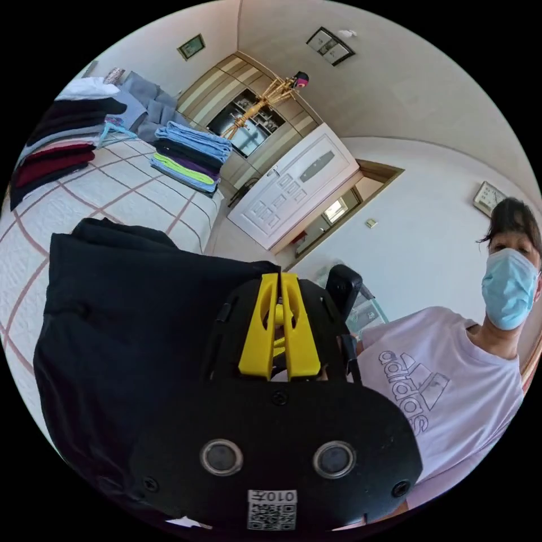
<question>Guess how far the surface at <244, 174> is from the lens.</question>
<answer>It's 384.9 centimeters away.</answer>
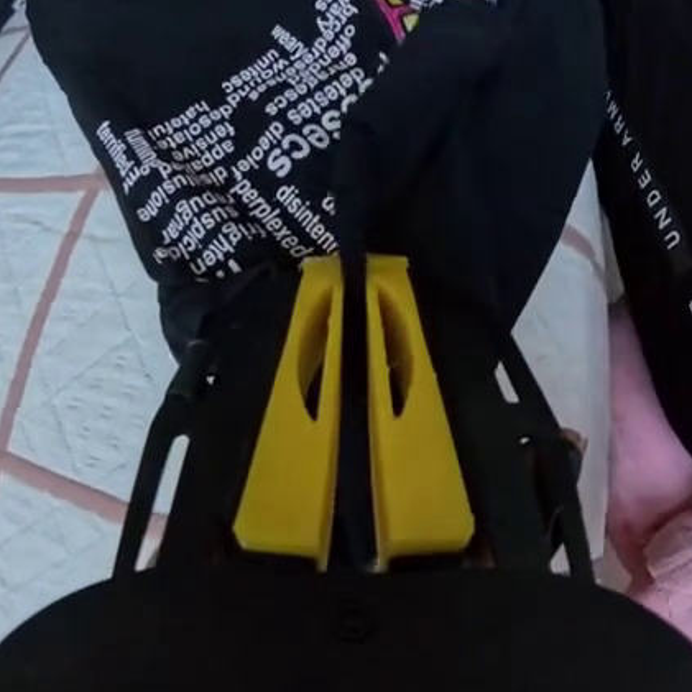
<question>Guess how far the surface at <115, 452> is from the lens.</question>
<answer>It's 27.8 centimeters away.</answer>
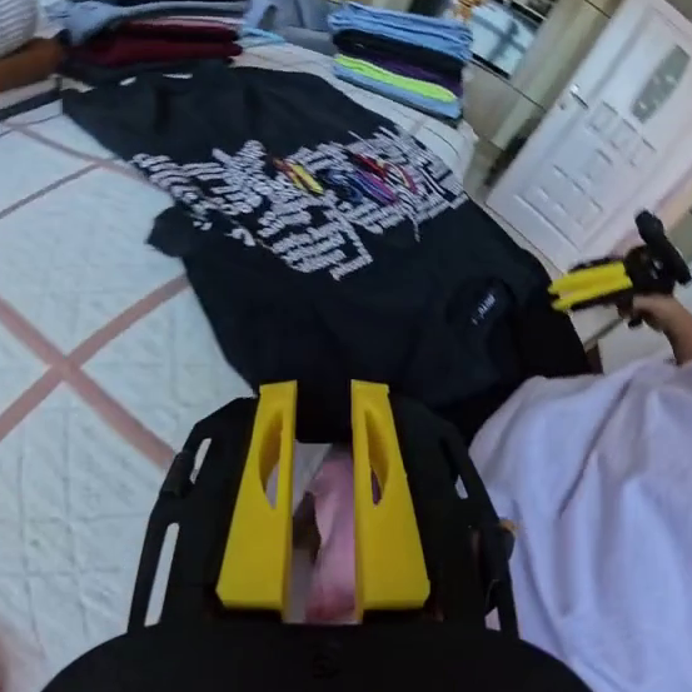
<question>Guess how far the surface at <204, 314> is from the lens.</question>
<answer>It's 28.7 centimeters away.</answer>
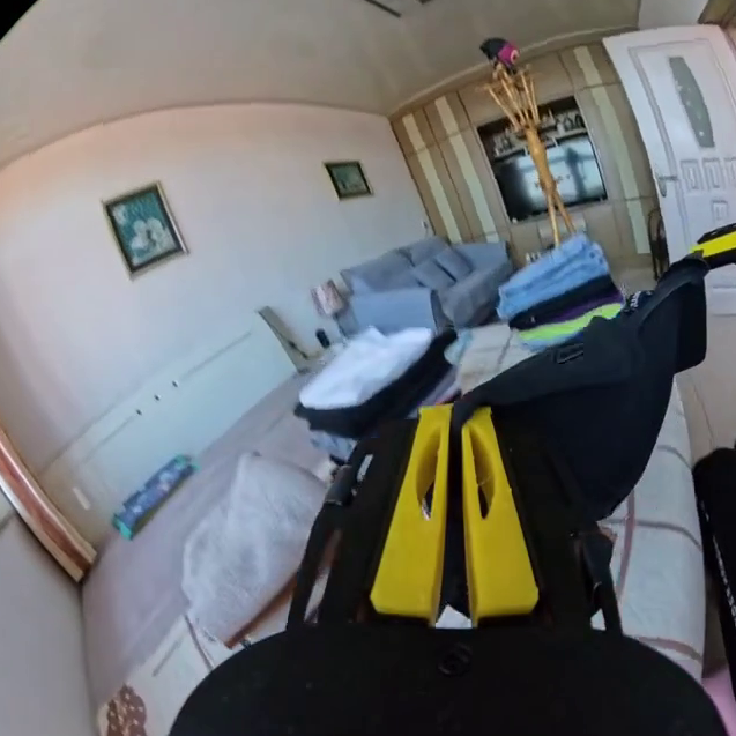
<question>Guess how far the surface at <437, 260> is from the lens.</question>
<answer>It's 408.4 centimeters away.</answer>
